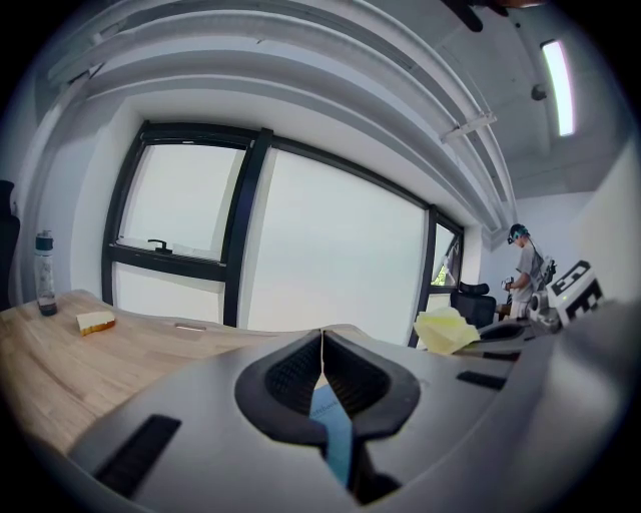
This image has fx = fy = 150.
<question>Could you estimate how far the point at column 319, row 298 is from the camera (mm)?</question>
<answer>roughly 1019 mm</answer>
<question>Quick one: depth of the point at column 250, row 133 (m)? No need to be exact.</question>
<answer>roughly 0.75 m</answer>
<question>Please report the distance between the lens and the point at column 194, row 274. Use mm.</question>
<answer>roughly 696 mm</answer>
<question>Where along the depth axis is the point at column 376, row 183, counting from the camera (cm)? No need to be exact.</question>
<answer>roughly 114 cm</answer>
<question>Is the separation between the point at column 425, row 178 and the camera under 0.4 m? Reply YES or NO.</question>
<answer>NO</answer>
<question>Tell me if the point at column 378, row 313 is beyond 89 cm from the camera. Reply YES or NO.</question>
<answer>YES</answer>
